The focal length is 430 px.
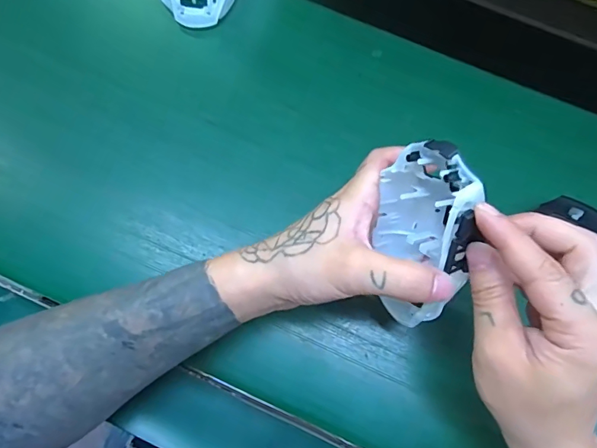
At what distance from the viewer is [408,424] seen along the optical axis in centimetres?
29.3

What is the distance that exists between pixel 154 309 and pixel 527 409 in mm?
206

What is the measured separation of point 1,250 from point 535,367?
1.412 feet

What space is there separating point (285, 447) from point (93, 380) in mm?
133

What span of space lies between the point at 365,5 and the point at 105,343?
492 mm

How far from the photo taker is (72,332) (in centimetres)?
25.1

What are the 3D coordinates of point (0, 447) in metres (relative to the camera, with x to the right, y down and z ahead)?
(-0.163, 0.124, 0.241)

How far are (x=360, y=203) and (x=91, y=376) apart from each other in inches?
7.27

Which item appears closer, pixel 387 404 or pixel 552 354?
pixel 552 354

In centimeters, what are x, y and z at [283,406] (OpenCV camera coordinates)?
(-0.9, 13.3, 30.3)

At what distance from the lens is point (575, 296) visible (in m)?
0.190

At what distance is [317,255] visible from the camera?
0.234m

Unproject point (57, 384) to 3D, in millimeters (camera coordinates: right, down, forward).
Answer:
(-134, 91, 244)

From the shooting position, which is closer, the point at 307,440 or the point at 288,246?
the point at 288,246

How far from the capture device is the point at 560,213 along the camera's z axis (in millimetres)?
323

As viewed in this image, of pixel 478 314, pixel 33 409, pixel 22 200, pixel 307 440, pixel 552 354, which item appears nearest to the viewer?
pixel 552 354

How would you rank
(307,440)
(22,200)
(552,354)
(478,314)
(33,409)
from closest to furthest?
1. (552,354)
2. (478,314)
3. (33,409)
4. (307,440)
5. (22,200)

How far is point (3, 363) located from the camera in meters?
0.245

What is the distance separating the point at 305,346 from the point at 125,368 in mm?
120

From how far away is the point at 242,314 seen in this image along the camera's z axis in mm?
259

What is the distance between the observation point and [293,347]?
310 mm

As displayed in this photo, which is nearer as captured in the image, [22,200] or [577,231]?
[577,231]

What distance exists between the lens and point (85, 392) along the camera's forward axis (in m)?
0.250
